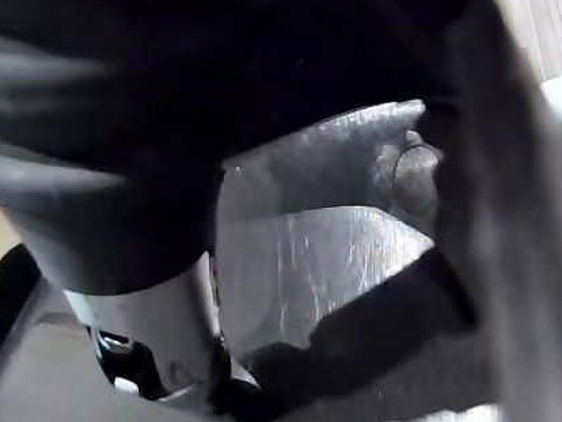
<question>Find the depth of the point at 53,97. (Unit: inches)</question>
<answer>Roughly 1.8 in from the viewpoint.</answer>
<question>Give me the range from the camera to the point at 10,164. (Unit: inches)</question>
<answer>It's 2.0 in away.</answer>
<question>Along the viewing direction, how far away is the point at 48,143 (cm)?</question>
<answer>Estimated at 5.0 cm.</answer>
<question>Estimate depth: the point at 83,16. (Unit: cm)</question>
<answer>The depth is 4.5 cm.</answer>
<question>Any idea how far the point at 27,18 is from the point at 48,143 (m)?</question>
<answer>Best guess: 0.015 m.</answer>
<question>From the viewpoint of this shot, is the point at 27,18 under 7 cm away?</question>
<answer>yes</answer>
